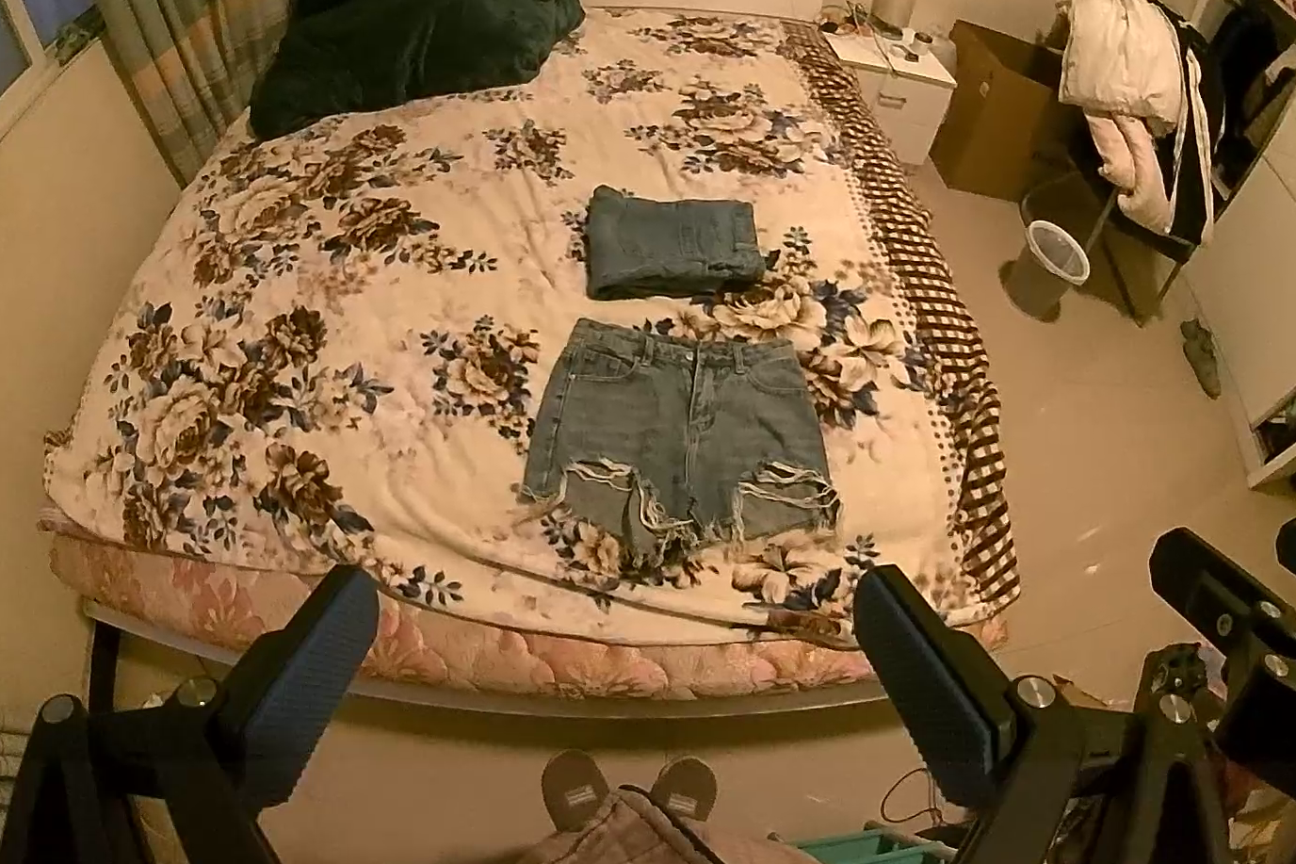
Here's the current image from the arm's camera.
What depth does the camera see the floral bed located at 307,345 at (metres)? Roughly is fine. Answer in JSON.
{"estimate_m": 0.88}
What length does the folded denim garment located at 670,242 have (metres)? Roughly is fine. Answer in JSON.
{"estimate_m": 0.29}
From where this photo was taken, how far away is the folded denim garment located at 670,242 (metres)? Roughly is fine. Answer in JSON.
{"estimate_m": 0.90}
